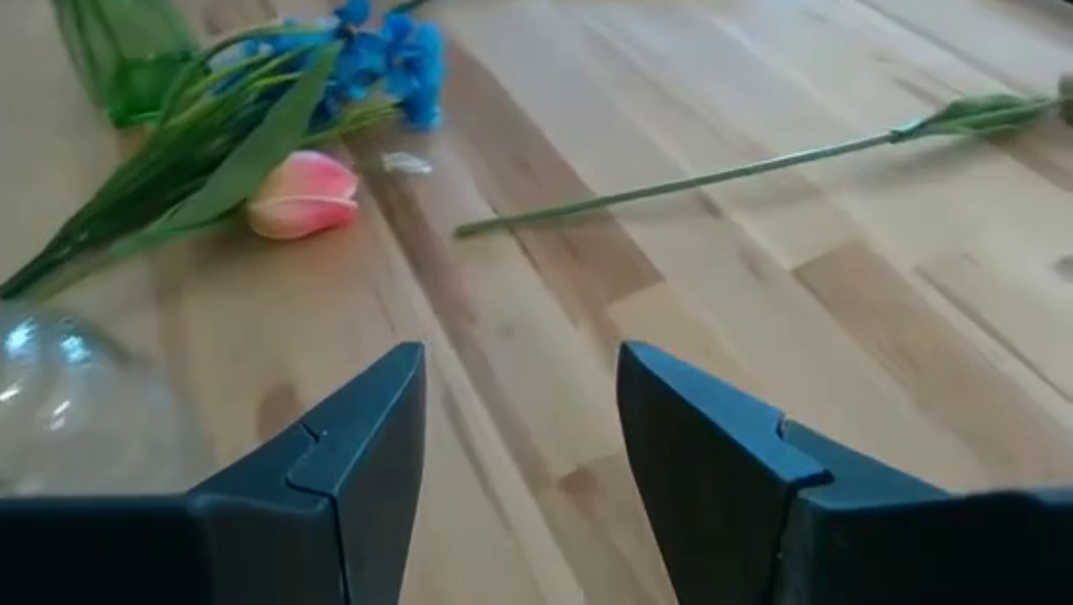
The width of the pink tulip bud at (301, 203) is 4 cm.
Between the thin green stem at (832, 152) and the broad green leaf at (276, 136), the one lying at greater depth is the thin green stem.
